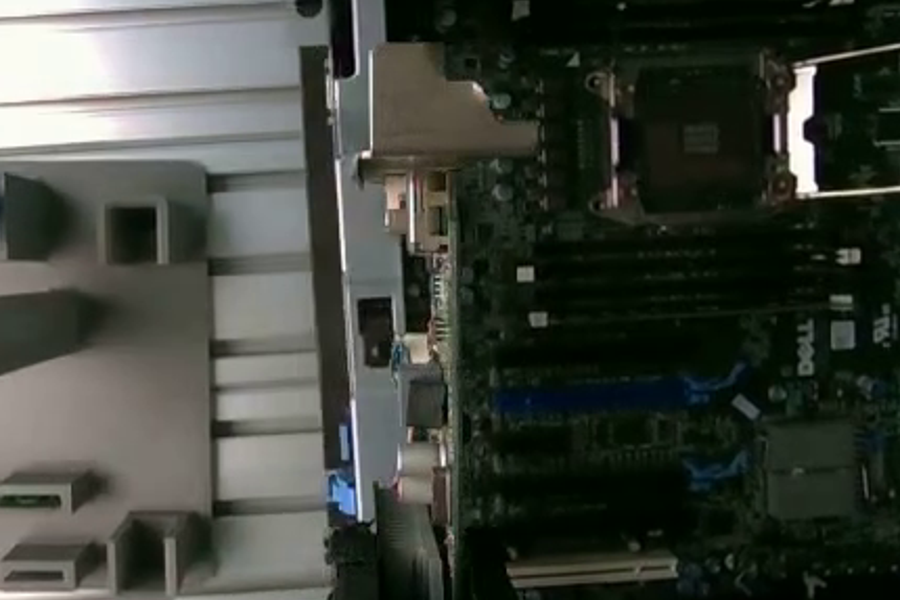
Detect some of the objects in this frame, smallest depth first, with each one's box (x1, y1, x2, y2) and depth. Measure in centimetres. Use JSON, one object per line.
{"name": "blue plastic handle component", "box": [327, 468, 358, 516], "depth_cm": 26.9}
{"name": "blue plastic handle component", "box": [684, 449, 749, 491], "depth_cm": 38.0}

